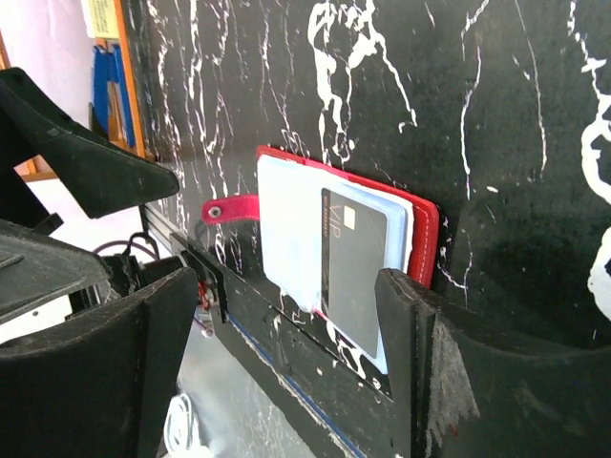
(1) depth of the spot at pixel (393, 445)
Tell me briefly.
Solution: Approximately 22.9 cm.
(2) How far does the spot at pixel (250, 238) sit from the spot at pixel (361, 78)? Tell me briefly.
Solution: Roughly 19.1 cm.
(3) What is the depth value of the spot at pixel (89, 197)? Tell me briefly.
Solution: 24.5 cm or so.
